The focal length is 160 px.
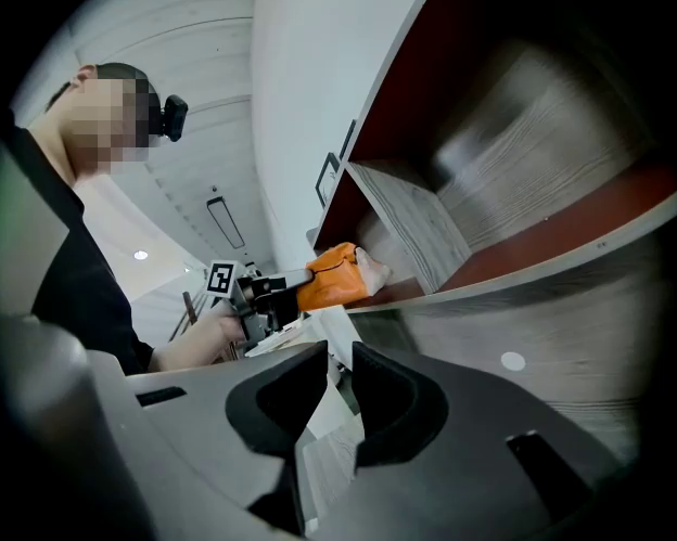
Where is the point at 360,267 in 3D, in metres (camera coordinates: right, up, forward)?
(0.034, 0.005, 0.248)

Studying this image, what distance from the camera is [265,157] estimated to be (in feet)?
3.616

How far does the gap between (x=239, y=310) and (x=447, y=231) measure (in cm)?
34.2

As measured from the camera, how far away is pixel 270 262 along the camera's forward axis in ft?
14.923

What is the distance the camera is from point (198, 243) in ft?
7.245

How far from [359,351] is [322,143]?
1.812 ft

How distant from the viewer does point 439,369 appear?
0.066 meters

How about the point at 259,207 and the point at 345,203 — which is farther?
the point at 259,207

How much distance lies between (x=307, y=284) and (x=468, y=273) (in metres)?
0.233

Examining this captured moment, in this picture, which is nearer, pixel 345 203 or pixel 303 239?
pixel 345 203

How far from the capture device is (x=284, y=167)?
80.2 centimetres

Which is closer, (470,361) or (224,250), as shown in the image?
(470,361)

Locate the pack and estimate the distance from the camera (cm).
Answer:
[335, 275], 25.8 cm

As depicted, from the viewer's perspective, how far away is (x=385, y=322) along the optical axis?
0.477 meters

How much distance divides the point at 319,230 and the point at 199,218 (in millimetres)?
2542

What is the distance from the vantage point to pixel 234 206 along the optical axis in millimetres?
2101

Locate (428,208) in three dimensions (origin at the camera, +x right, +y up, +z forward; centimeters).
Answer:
(13.3, 9.1, 21.7)

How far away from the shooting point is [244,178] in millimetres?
1750
